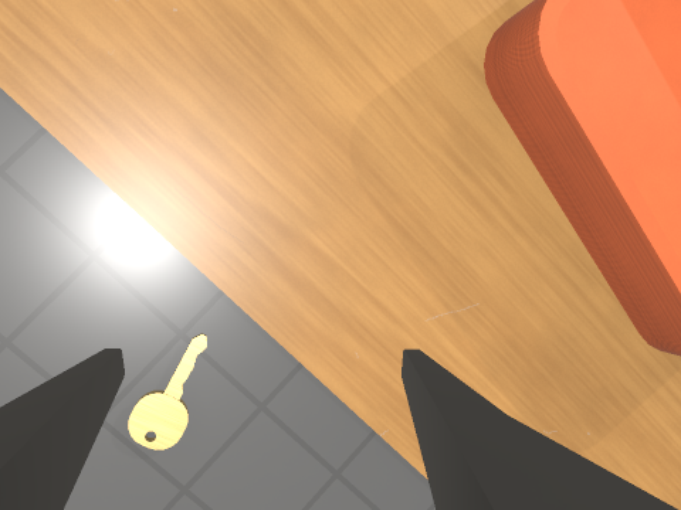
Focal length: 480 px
Query: What's the length of the vector from the key seen at (165, 405) to the tray seen at (664, 138) (millimetres)? A rough figure will do. Number only.
Result: 234
Query: Let me know the depth of the tray seen at (664, 138). In millimetres, please. A rough figure will do. Number only.
Result: 221
Query: Judge whether pixel (569, 333) lies more than 90mm away from the camera.
Result: Yes
Query: Let me know the depth of pixel (300, 121). In millimetres, please. A rough figure will do. Number only.
Result: 181
Query: How far is pixel (569, 333) from pixel (30, 289) (millimetres)? A rough figure will do. Number only.
Result: 215
Query: Depth to the key seen at (165, 405), please. In millimetres, please. A rough figure will do. Number only.
Result: 170
